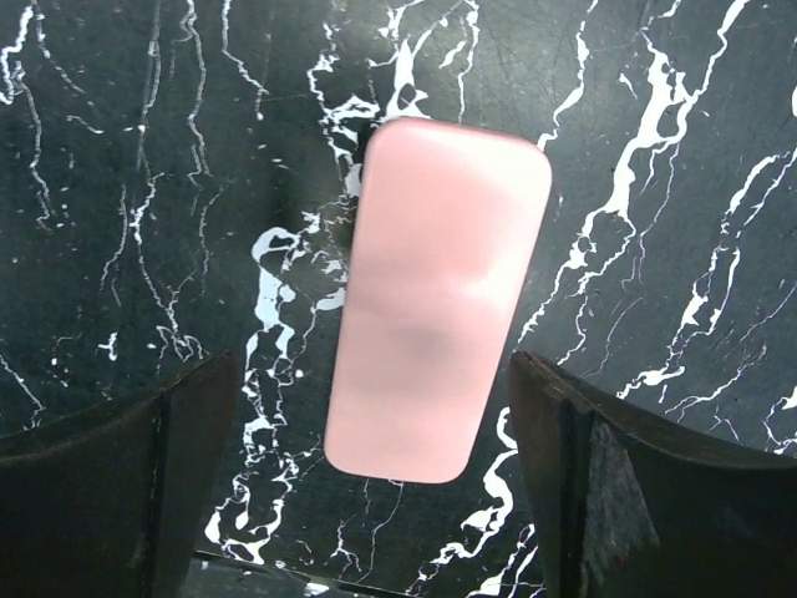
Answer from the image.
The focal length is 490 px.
The pink case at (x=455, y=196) lies to the gripper's right.
To be level with the pink case, the gripper must still advance 6.0 cm.
